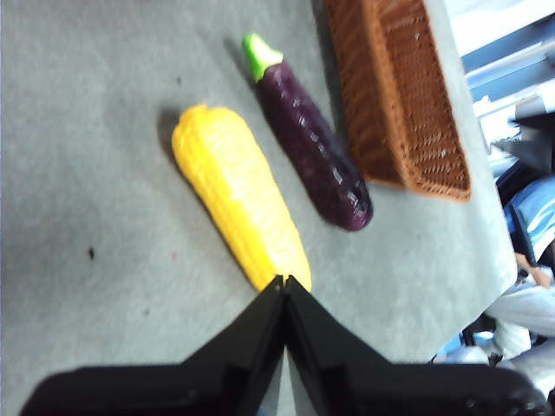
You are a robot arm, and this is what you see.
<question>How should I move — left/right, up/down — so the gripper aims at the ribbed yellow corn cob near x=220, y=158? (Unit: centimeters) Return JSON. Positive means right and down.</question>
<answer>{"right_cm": -3.4, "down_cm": -2.4}</answer>
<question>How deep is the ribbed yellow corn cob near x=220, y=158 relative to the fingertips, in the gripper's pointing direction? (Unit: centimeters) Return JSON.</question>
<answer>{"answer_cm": 9.0}</answer>
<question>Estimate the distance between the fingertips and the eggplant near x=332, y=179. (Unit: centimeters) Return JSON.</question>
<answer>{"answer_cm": 18.2}</answer>
